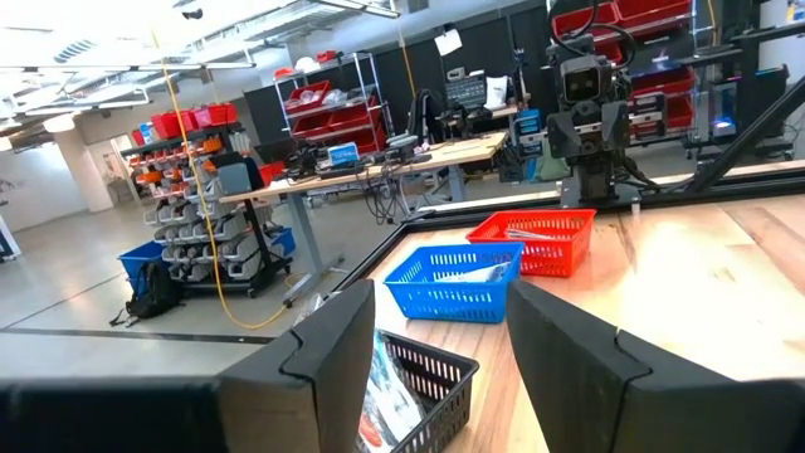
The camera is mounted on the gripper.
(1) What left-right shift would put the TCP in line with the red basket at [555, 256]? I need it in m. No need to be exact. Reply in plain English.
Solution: Lining my fingers up with the red basket at [555, 256] takes a sideways move of 0.18 m right.
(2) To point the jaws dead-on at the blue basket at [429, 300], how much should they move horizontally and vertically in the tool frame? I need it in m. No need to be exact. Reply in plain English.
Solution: To line the gripper up with the blue basket at [429, 300] in its own frame, it should move 0.02 m right and 0.19 m down.
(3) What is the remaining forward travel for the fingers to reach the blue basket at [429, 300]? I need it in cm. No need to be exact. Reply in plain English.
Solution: Moving straight along its axis, the tool tip reaches the level of the blue basket at [429, 300] after 33 cm.
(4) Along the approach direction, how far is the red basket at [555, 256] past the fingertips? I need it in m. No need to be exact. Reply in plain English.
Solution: In the gripper's forward direction, the gap from the tips to the red basket at [555, 256] measures 0.37 m.
